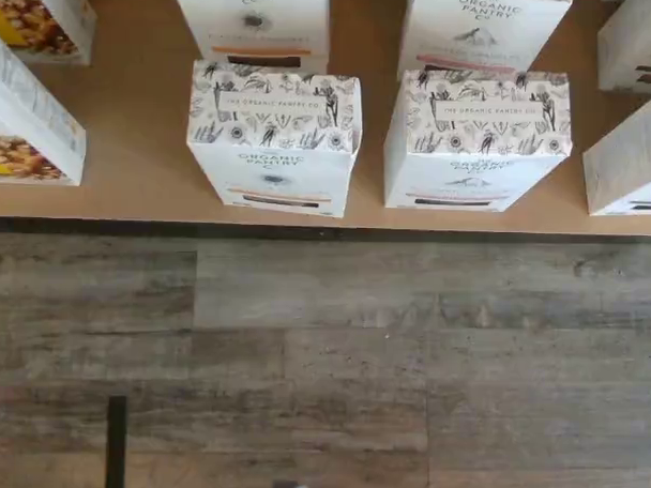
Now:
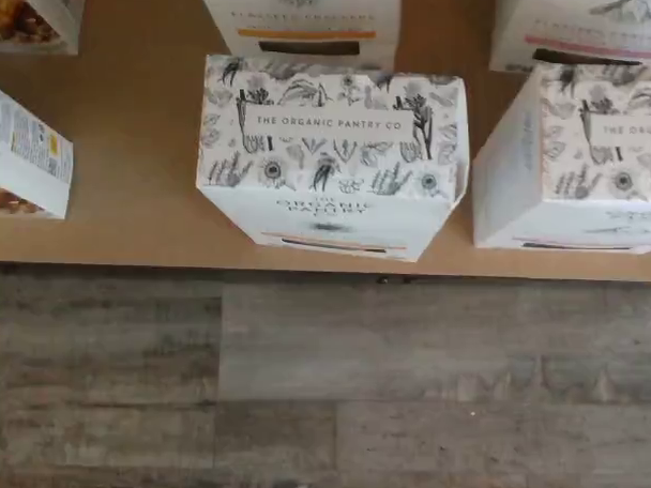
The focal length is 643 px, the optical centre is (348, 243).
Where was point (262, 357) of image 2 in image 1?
[228, 296]
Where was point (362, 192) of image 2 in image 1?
[294, 147]
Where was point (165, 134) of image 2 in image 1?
[155, 123]
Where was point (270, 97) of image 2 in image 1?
[235, 87]
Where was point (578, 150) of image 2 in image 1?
[428, 122]
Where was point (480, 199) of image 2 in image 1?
[387, 171]
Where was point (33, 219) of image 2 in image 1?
[55, 186]
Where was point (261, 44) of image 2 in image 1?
[229, 58]
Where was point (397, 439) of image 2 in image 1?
[331, 356]
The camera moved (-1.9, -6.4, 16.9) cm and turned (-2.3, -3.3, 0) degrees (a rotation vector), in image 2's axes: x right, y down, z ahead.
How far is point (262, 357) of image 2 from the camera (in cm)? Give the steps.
Match in image 1: (228, 296)
Lens distortion: small
Corrected for the turn = (228, 296) rotated by (2.3, 3.3, 0) degrees = (266, 270)
Shift in y = 270 − 357 = -87 px
Pixels from centre = 270 − 243 = 27 px
Depth = (focal length × move down − pixels from centre × move ahead) / shift = (643 × (-6.4) − 27 × 16.9) / (-87) = (-4115.2 − 456.3) / (-87) = -4571.5 / (-87) = 52.5 cm
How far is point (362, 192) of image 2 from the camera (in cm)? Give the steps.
Match in image 1: (294, 147)
Lens distortion: small
Corrected for the turn = (294, 147) rotated by (2.3, 3.3, 0) degrees = (331, 121)
Shift in y = 121 − 192 = -71 px
Pixels from centre = 121 − 243 = -122 px
Depth = (focal length × move down − pixels from centre × move ahead) / shift = (643 × (-6.4) − (-122) × 16.9) / (-71) = (-4115.2 − (-2061.8)) / (-71) = -2053.4 / (-71) = 28.9 cm
